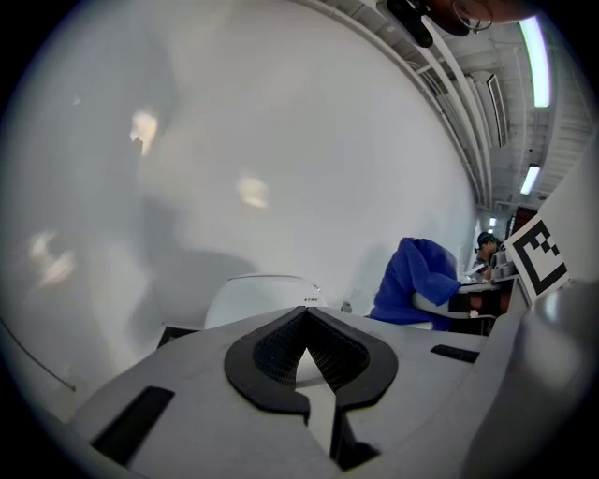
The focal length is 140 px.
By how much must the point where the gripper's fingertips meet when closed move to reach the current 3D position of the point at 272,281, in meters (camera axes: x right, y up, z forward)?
(-0.101, -0.078, 0.306)

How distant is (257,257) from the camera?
0.681 metres

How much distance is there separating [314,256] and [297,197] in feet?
1.123

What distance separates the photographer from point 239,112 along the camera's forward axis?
46.7 centimetres

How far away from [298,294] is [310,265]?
1.185ft

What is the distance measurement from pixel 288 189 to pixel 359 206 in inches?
17.75

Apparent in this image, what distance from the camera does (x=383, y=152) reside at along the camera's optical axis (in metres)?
0.790

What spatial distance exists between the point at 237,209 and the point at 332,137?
610mm

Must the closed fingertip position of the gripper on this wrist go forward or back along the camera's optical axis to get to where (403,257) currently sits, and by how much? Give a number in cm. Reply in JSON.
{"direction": "forward", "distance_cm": 4.2}

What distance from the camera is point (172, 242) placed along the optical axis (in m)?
0.515

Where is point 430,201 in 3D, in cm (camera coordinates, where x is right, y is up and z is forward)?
(130.2, 37.9, 114.3)

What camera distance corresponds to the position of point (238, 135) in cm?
50.2

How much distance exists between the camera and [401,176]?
35.53 inches

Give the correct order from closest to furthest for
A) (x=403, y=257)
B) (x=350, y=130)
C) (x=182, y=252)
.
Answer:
(x=403, y=257)
(x=182, y=252)
(x=350, y=130)

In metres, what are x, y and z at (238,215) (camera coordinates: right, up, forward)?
(-0.295, 0.103, 0.602)

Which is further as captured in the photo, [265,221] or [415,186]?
[415,186]

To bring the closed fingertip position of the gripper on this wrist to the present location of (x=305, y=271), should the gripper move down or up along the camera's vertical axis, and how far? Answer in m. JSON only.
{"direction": "down", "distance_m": 0.140}

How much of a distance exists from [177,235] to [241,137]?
0.526 meters

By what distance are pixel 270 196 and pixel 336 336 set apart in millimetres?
637

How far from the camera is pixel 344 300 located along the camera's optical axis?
3.278 ft

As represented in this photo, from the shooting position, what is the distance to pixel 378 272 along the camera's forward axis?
106.3 centimetres

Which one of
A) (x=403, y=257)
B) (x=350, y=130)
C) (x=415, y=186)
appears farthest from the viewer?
(x=415, y=186)

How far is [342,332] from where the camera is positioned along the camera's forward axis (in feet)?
0.228

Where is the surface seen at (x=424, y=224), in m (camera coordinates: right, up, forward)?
(1.236, 0.136, 1.183)

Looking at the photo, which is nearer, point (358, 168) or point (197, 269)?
point (197, 269)

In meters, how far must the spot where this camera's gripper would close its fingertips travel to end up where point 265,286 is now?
0.327

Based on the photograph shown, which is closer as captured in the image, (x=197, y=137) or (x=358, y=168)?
(x=197, y=137)
